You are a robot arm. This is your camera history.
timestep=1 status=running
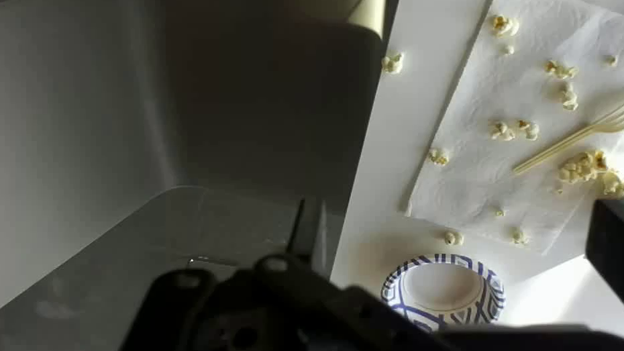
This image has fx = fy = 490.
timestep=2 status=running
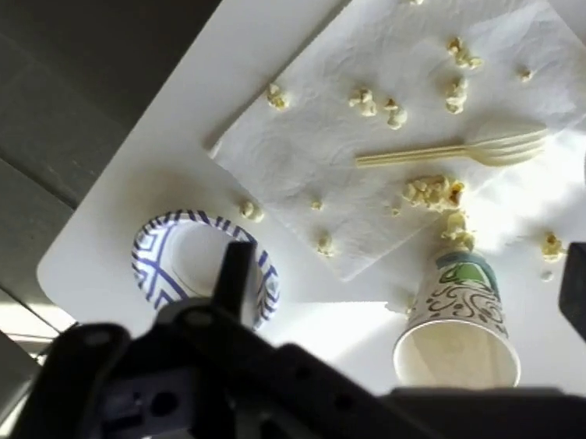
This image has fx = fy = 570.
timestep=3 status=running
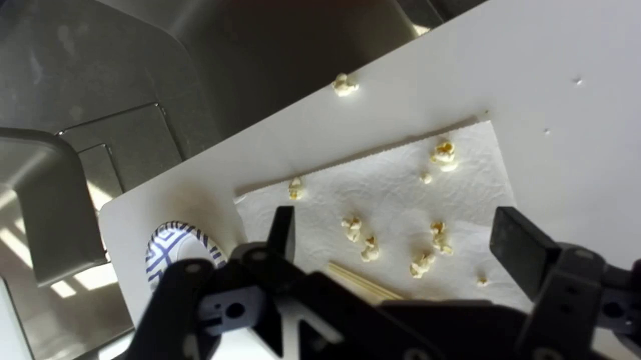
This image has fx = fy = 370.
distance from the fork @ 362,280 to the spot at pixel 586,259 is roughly twenty-six centimetres
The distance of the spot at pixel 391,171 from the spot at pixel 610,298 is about twenty-two centimetres.
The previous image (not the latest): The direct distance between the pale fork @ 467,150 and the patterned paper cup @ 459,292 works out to eleven centimetres.
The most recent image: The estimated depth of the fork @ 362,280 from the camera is thirty-six centimetres.
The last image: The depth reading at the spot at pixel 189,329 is eight centimetres.
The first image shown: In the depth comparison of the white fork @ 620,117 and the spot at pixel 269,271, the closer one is the spot at pixel 269,271.
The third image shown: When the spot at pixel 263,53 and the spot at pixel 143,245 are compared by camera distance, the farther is the spot at pixel 263,53.
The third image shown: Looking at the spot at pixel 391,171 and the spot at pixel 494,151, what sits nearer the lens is the spot at pixel 494,151.
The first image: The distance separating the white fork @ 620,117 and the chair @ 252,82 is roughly fifty-six centimetres.
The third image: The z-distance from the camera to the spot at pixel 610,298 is eleven centimetres.
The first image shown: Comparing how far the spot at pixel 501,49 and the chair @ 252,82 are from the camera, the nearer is the spot at pixel 501,49.
